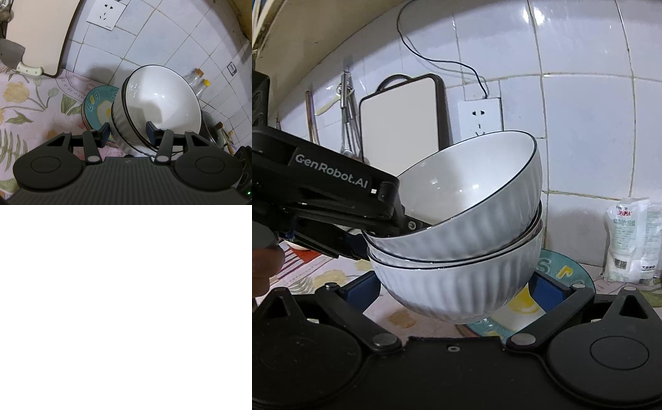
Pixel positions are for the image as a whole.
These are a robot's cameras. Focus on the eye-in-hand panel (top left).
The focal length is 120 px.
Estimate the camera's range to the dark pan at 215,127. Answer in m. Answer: 0.505 m
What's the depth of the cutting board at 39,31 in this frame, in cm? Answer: 23.9 cm
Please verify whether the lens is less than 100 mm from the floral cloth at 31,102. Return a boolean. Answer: false
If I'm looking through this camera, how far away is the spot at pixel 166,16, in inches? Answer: 11.2 in
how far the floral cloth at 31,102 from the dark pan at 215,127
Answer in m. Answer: 0.826 m
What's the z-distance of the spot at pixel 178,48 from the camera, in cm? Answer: 37.1 cm
